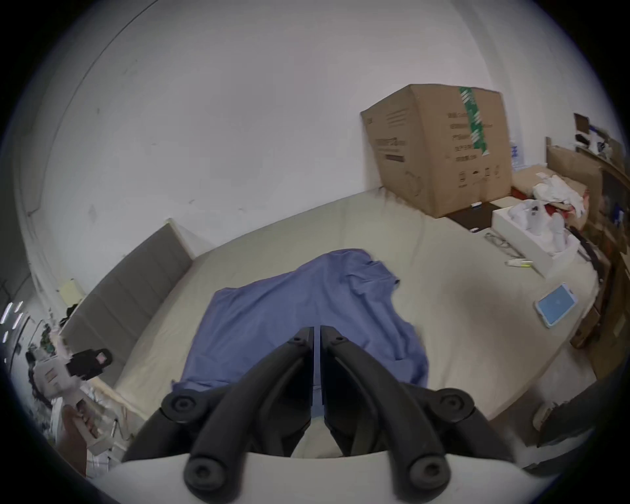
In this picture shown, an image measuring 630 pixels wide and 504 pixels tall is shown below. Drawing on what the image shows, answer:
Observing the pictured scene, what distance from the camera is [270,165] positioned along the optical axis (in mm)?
1044

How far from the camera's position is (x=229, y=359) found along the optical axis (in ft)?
1.284

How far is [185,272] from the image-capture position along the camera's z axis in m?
1.142

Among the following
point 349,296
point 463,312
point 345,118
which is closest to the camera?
point 463,312

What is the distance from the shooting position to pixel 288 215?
47.82 inches

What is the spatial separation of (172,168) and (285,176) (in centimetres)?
83.0

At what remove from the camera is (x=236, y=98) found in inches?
31.51

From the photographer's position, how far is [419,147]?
529 millimetres

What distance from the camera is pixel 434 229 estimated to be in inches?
21.94

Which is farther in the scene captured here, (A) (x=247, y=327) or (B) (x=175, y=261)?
(B) (x=175, y=261)

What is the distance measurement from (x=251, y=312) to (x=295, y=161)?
0.898m

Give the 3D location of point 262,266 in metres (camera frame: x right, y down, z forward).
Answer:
(-0.219, 0.059, 0.754)

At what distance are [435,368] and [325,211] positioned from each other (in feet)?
3.047

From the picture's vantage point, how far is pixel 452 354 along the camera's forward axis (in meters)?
0.239

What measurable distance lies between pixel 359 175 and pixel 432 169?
62.0 cm

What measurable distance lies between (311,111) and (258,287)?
0.998 meters

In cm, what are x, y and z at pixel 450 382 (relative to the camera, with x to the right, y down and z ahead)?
(22.2, 21.3, 20.2)

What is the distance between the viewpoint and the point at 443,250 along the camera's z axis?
460mm

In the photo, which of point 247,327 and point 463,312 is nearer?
point 463,312

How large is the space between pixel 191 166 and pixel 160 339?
105.3 centimetres

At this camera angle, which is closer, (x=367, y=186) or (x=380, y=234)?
(x=380, y=234)

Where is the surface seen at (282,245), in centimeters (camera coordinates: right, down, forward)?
(-15.3, -3.3, 86.4)

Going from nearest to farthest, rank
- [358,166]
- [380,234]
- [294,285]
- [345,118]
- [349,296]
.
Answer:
[349,296] < [294,285] < [380,234] < [345,118] < [358,166]
